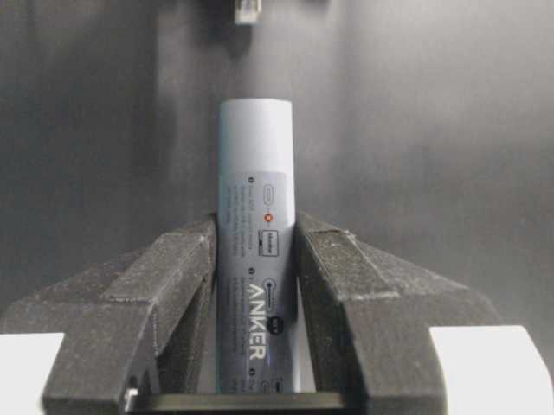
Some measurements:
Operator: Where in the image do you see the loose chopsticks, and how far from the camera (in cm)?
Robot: no loose chopsticks in this image
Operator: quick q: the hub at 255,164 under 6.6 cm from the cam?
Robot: no
